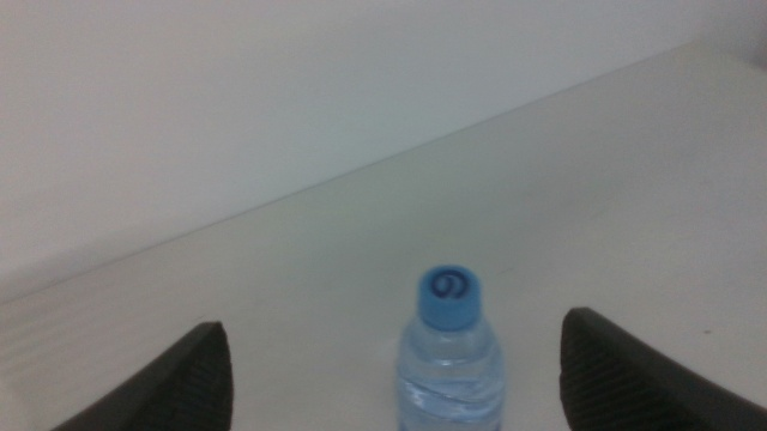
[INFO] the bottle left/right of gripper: right
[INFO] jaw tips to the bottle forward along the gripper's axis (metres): 0.108
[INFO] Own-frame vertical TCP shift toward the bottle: down
